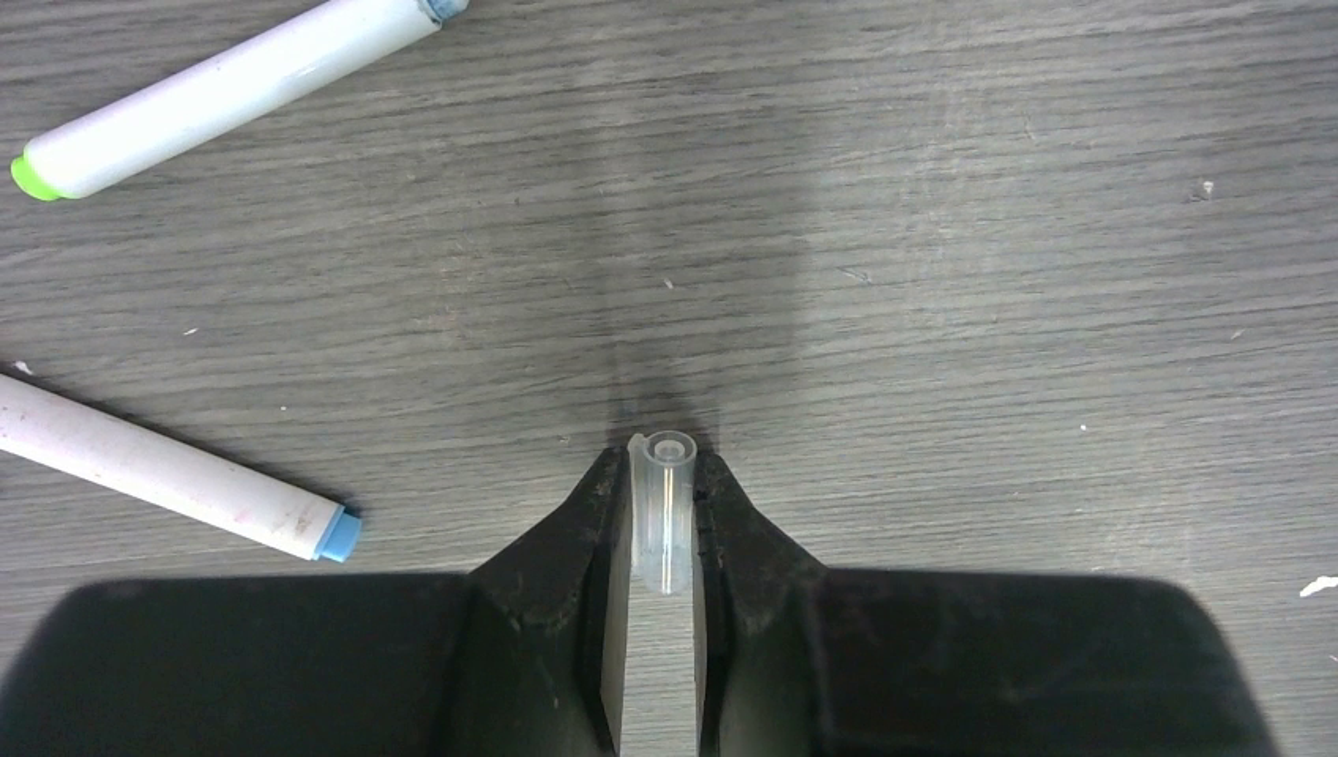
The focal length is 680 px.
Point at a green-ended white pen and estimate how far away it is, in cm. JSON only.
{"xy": [221, 92], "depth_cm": 10.0}
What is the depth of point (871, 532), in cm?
16.4
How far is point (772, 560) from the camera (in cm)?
8.5
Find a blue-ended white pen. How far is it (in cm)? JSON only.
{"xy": [158, 481], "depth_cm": 13.7}
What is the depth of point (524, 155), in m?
0.113
